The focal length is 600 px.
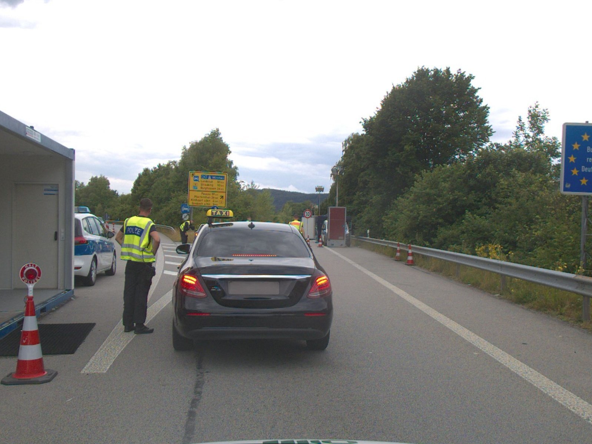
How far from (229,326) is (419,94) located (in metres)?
38.1

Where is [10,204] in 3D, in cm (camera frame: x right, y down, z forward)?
(-559, -33, 1154)

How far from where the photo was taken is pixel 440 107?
4030 centimetres

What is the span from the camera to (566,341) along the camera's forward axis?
8007 millimetres

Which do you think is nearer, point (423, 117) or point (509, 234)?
point (509, 234)

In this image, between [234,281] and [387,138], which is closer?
[234,281]

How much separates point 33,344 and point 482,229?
17.2 m

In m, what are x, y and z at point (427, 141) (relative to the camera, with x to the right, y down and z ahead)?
(8.92, -5.15, 40.64)

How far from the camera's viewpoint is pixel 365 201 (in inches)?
2278

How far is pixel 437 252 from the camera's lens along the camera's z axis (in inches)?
810

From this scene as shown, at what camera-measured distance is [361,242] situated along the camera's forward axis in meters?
44.5

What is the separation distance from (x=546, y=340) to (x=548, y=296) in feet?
11.9

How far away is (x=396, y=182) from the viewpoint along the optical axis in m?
41.8

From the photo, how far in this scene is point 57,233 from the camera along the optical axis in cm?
1173

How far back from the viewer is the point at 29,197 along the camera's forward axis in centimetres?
1165

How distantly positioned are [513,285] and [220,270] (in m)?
9.44

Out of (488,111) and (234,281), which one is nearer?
(234,281)

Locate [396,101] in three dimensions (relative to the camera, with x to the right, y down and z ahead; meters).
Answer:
(7.02, -8.07, 42.08)

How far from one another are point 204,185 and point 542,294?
4191 cm

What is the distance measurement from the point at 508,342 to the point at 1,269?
928 cm

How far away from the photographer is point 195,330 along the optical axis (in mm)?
5991

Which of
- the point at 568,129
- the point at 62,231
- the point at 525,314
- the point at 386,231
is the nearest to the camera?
the point at 525,314

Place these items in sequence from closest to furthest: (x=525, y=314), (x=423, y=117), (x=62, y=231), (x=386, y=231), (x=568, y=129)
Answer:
(x=525, y=314), (x=62, y=231), (x=568, y=129), (x=386, y=231), (x=423, y=117)
